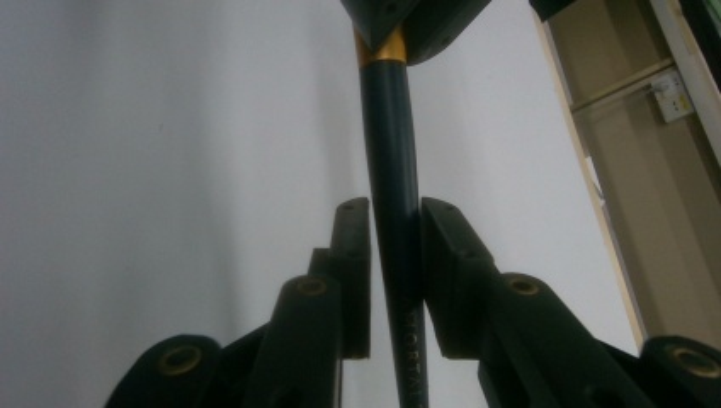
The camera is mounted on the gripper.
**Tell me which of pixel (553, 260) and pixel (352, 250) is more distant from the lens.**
pixel (553, 260)

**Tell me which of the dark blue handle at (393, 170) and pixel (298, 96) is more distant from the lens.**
pixel (298, 96)

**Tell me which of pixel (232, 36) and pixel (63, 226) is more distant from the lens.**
pixel (232, 36)

